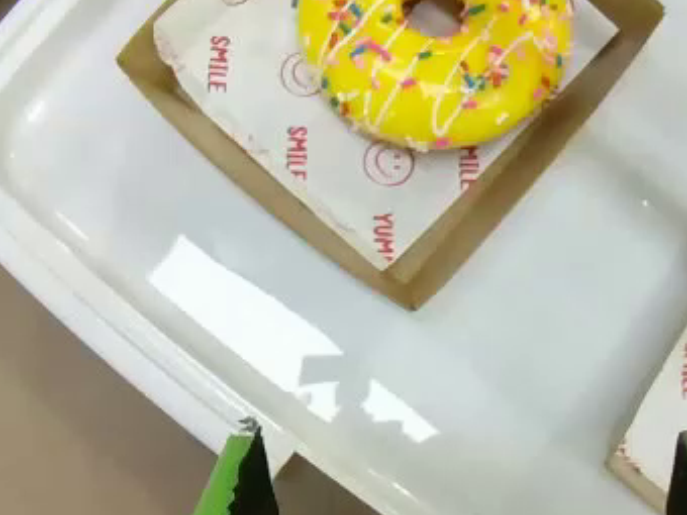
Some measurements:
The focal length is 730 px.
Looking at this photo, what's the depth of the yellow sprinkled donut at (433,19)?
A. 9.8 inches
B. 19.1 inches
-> A.
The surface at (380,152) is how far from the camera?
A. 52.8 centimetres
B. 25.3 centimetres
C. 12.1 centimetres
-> B.
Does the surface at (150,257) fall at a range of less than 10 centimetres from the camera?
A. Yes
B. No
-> B.
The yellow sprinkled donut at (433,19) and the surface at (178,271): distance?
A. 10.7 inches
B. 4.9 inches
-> B.
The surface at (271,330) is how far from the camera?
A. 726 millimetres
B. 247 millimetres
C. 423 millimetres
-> B.
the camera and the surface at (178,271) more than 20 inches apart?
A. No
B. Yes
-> A.
